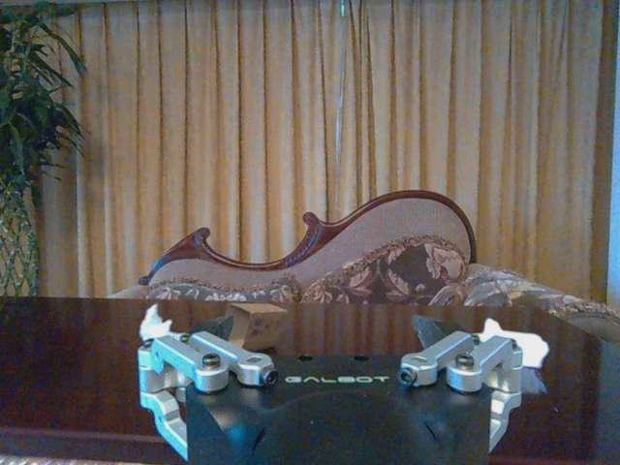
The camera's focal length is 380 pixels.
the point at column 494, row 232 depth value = 2.37 m
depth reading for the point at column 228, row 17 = 2.39 m
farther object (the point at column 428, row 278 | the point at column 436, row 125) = The point at column 436, row 125
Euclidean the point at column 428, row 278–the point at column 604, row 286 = 1.45 m
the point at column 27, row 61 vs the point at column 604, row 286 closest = The point at column 27, row 61
